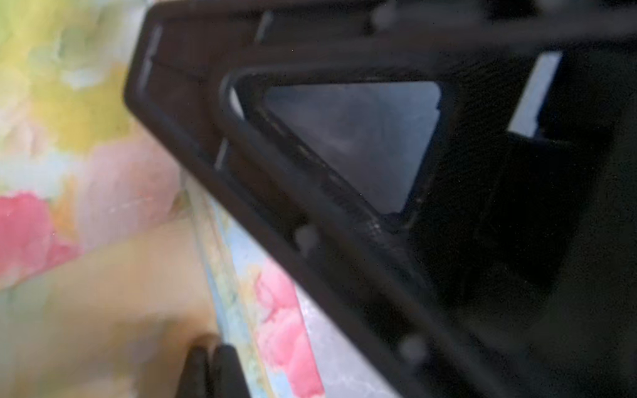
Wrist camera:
distance camera to the point at 338,165: 5.3 in.
farther of the point at 54,232 and the point at 268,338: The point at 268,338.
depth excess of the point at 151,388 over the point at 24,86: 1.3 in.
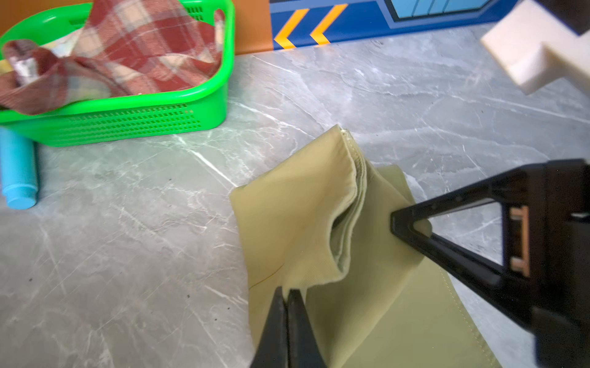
distance camera to the point at 174,328: 8.8 in.
farther of the point at 521,151 and the point at 49,251: The point at 521,151.
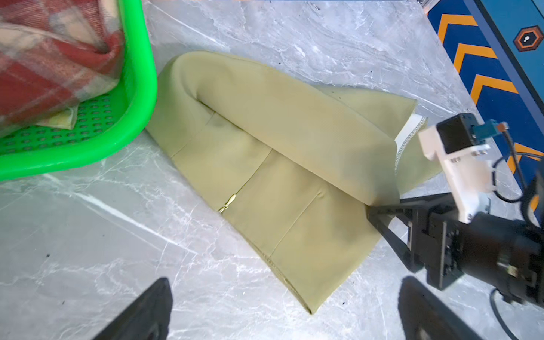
distance camera to the point at 266,218: 12.4 in.
farther of the point at 195,96 and the point at 513,194: The point at 513,194.
